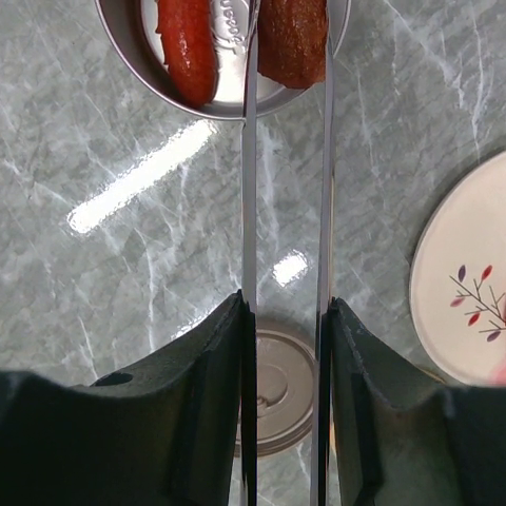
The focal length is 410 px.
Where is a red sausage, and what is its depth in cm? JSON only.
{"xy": [185, 31], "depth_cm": 20.9}
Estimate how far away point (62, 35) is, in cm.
23.3
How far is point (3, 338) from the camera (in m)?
0.283
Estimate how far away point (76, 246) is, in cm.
27.1
